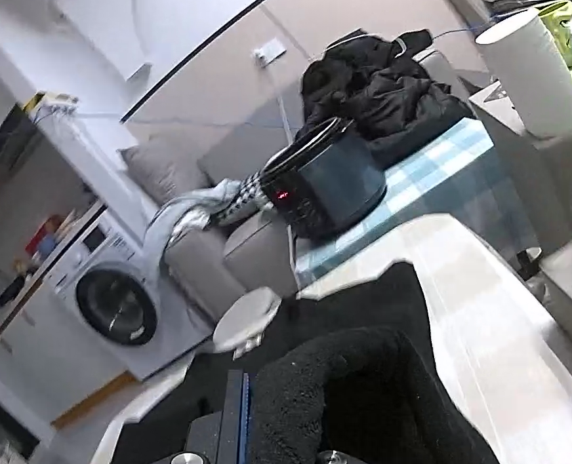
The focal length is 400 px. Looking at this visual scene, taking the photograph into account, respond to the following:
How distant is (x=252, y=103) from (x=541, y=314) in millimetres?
2715

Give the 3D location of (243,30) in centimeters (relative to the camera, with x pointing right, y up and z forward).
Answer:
(-27.7, 148.1, 265.8)

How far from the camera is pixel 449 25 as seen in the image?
2587 millimetres

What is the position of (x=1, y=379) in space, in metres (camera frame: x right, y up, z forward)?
(-2.560, -1.266, 2.775)

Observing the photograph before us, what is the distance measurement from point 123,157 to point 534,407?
2322 mm

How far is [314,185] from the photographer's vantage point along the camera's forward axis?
101.9 centimetres

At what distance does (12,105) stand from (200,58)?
1.37 meters

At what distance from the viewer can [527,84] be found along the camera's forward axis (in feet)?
1.28

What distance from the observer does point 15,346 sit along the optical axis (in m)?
2.64

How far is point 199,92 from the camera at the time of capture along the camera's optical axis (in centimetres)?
275.8

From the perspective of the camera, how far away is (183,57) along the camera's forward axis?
106.48 inches

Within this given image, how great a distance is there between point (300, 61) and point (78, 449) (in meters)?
3.26

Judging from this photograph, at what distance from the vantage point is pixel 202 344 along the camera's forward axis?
231.7cm

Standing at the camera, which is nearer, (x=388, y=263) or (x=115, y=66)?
(x=388, y=263)

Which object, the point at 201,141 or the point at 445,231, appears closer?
the point at 445,231

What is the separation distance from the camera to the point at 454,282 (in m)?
0.42

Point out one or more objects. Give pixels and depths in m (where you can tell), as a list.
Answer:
- table (530, 358): 0.267 m
- garment (281, 423)
